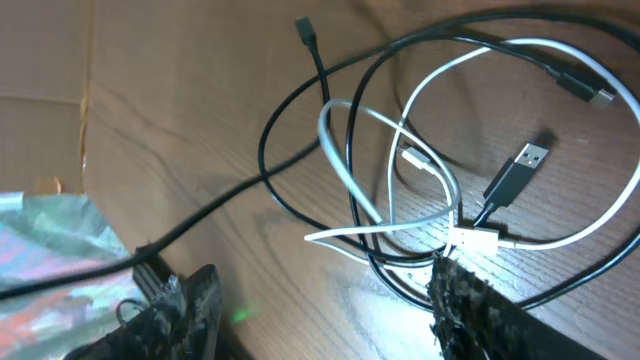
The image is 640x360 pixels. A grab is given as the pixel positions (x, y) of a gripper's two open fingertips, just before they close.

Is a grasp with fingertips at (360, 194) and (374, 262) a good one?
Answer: Yes

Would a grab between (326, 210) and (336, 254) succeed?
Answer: No

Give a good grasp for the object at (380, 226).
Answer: [[364, 210], [370, 246]]

